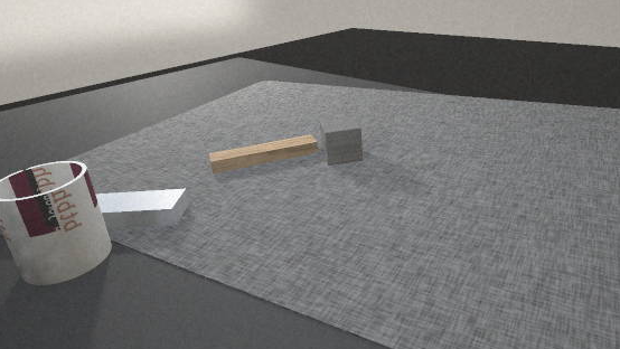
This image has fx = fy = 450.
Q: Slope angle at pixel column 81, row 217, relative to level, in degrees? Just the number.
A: 90
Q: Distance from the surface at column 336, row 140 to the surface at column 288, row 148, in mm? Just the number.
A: 58
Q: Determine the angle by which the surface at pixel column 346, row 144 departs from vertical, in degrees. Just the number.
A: 0
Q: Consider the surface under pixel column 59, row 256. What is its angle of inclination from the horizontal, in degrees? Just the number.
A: 90
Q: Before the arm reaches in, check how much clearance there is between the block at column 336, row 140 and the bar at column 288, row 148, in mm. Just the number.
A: 5
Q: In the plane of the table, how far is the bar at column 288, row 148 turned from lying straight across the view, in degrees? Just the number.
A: 15
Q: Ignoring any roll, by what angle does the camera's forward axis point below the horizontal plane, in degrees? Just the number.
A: 26
